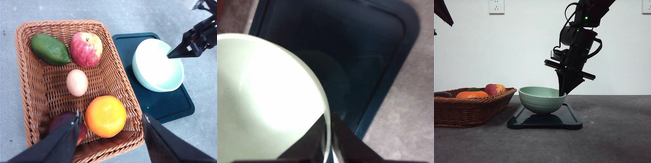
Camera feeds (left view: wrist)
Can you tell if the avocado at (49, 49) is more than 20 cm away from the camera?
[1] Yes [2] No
1
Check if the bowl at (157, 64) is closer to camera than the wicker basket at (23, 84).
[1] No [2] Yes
1
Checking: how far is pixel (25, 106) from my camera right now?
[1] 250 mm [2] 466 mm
1
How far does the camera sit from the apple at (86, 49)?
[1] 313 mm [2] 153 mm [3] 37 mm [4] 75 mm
1
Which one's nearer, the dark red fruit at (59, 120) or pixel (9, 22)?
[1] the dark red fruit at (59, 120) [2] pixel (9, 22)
1
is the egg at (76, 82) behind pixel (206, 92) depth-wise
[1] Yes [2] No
2
